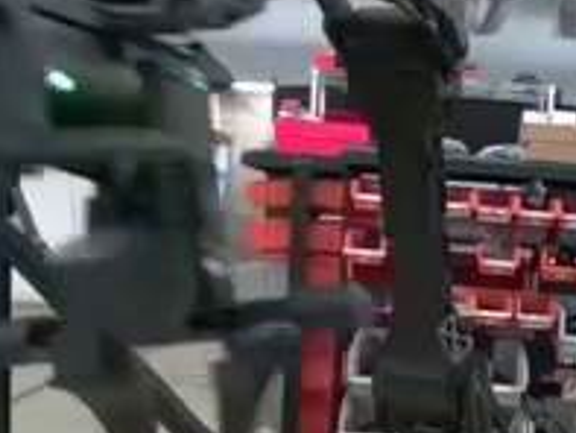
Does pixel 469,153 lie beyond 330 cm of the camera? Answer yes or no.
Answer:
no
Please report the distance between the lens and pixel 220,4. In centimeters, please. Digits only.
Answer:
45.1
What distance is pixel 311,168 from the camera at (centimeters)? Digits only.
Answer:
265.9
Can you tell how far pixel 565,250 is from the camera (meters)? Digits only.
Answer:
2.235
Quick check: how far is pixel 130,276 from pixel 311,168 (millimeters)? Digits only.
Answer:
2252
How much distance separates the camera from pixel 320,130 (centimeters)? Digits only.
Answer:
271.3
